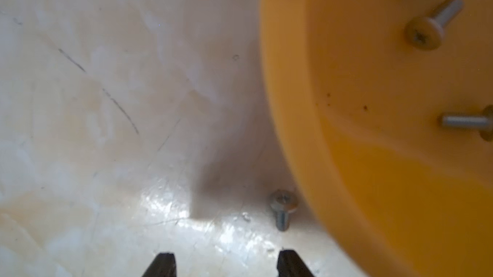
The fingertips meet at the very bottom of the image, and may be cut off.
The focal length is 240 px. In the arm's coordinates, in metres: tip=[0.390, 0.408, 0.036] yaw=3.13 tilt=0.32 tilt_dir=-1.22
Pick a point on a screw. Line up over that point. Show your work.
Screw: at (423, 28)
Going straight down, the gripper lands at: (229, 238)
Error right in the picture ~ 0.064 m
Error up in the picture ~ 0.085 m
Picture right, in the arm's axes = (cos(yaw), sin(yaw)) = (cos(3.13), sin(3.13)) = (-1.000, 0.012)
Picture up, in the arm's axes = (-sin(yaw), cos(yaw)) = (-0.012, -1.000)
Move = error right * picture right + error up * picture up = 0.064 * (-1.000, 0.012) + 0.085 * (-0.012, -1.000) = (-0.065, -0.084) m
Goal = tip + move = (0.390, 0.408) + (-0.065, -0.084) = (0.325, 0.324) m
Length of the move = sqrt((-0.065)**2 + (-0.084)**2) = 0.106 m
Already lined up (within 0.02 m)? 0.106 >= 0.02, so no
